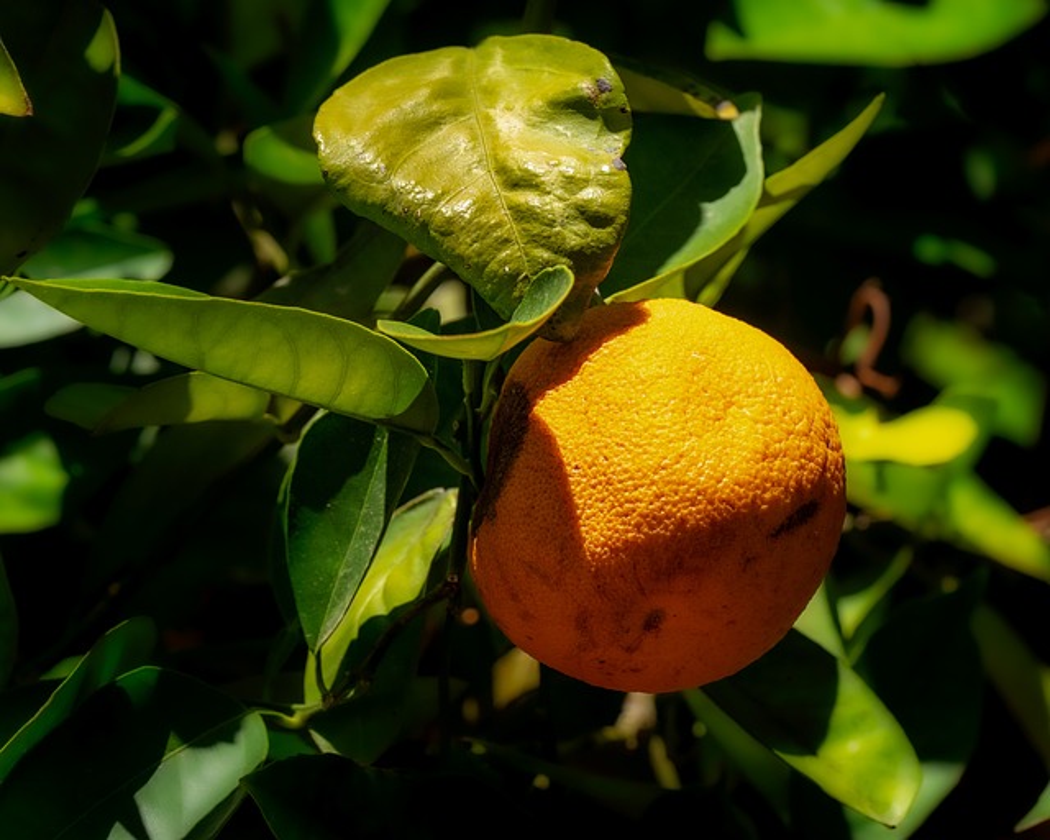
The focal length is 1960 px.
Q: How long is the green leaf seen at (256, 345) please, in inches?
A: 3.2 inches
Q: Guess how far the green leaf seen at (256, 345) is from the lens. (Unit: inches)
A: 14.5 inches
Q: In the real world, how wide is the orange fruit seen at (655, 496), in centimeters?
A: 7.4 centimeters
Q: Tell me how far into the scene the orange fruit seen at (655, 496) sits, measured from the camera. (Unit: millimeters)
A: 359 millimeters
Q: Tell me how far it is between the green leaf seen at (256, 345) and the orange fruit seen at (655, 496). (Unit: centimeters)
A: 8.0 centimeters
